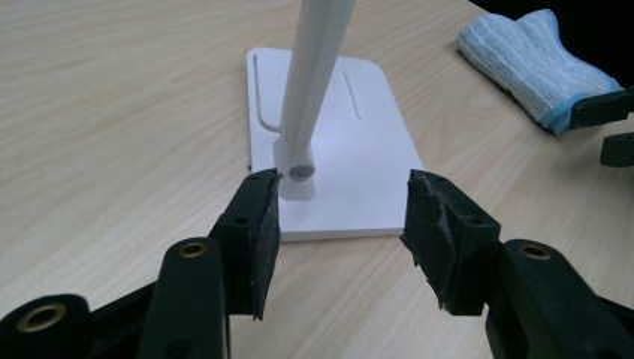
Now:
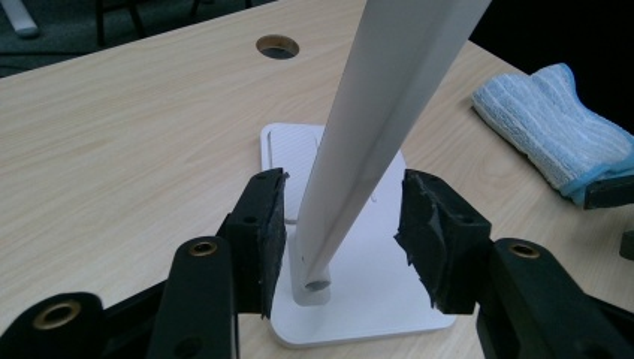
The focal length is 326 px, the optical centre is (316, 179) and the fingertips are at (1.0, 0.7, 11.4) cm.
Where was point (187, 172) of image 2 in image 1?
[173, 90]
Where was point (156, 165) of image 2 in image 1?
[141, 83]
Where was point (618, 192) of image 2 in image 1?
[603, 108]
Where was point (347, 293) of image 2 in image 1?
[333, 190]
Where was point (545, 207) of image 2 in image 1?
[526, 137]
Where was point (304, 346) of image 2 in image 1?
[290, 237]
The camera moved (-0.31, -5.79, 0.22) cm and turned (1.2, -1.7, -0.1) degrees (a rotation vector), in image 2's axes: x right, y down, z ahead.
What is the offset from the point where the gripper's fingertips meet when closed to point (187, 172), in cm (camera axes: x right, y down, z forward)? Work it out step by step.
Match in image 1: (173, 90)
Lens distortion: small
With the camera's turn undone = (173, 90) rotated by (-1.2, 1.7, 0.1) degrees = (185, 98)
Disparity in y = 98 - 172 = -74 px
Pixels from centre = 98 - 179 = -81 px
Depth = (focal length * move down - pixels from centre * move ahead) / disparity = (326 * (-5.79) - (-81) * 0.22) / (-74) = (-1887.54 - (-17.82)) / (-74) = -1869.72 / (-74) = 25.3 cm
Right of the camera = (x - centre x) * depth / focal length = (187 - 316) * 25.3 / 326 = -10.0 cm
Down from the camera = (y - centre y) * depth / focal length = (172 - 179) * 25.3 / 326 = -0.5 cm
Offset = (right, down, depth) - fingertips = (-10.0, -0.5, 25.3) - (1.0, 0.7, 11.4) = (-11.0, -1.2, 13.9) cm
Would closing now pinch that exact spot? no
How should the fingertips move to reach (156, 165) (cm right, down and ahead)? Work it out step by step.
Match in image 1: (141, 83)
Lens distortion: small
With the camera's turn undone = (141, 83) rotated by (-1.2, 1.7, 0.1) degrees = (154, 91)
Disparity in y = 91 - 165 = -74 px
Pixels from centre = 91 - 179 = -88 px
Depth = (focal length * move down - pixels from centre * move ahead) / disparity = (326 * (-5.79) - (-88) * 0.22) / (-74) = (-1887.54 - (-19.36)) / (-74) = -1868.18 / (-74) = 25.2 cm
Right of the camera: about -12.6 cm
Down from the camera: about -1.1 cm
Offset = (right, down, depth) - fingertips = (-12.6, -1.1, 25.2) - (1.0, 0.7, 11.4) = (-13.6, -1.8, 13.8) cm
Would closing now pinch that exact spot? no
